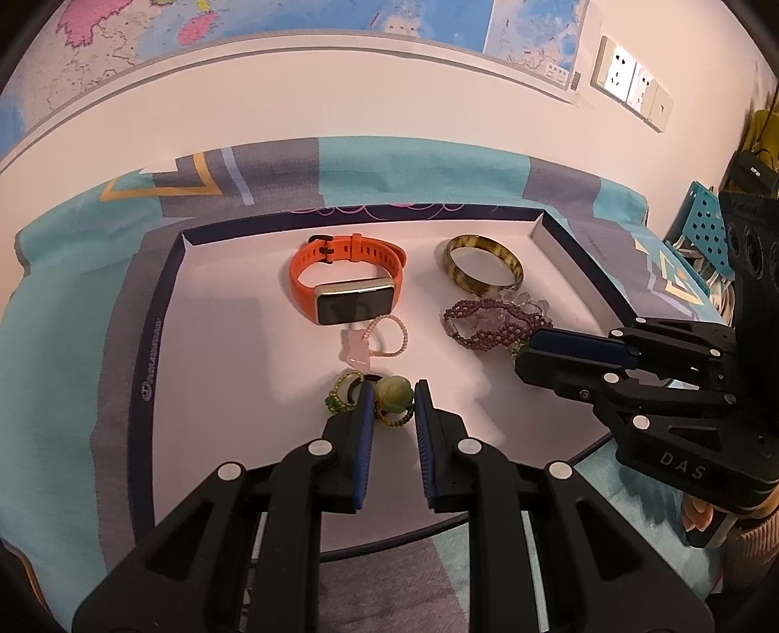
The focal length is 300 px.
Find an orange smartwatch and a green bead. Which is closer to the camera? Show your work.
Orange smartwatch: at (361, 300), depth ≈ 15.2 cm
Green bead: at (393, 392), depth ≈ 12.6 cm
Depths: 12.6 < 15.2
Answer: green bead
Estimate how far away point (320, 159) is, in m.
0.249
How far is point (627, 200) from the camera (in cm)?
40.1
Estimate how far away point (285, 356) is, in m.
0.145
